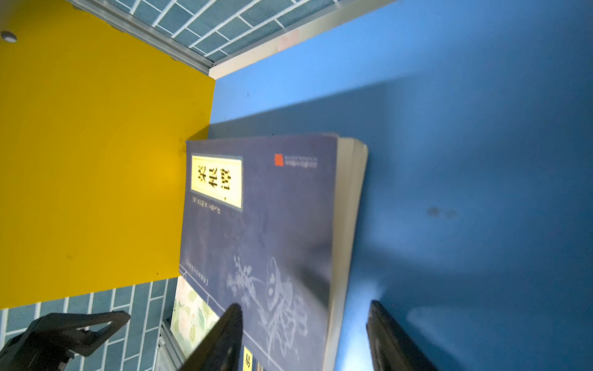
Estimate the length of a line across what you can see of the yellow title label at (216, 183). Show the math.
Physical size ≈ 3.1 cm
Edge pixels: (215, 198), (219, 157)
Apparent size = √((219 - 215)² + (198 - 157)²) = 41 px
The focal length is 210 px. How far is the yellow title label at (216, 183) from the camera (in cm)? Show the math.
Depth = focal length × physical size / apparent size = 210 × 3.1 / 41 = 15.9 cm
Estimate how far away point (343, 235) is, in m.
0.095
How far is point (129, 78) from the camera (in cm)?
17.4
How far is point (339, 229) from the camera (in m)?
0.092
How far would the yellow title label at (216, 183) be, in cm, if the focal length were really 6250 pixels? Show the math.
Depth = focal length × physical size / apparent size = 6250 × 3.1 / 41 = 472.6 cm
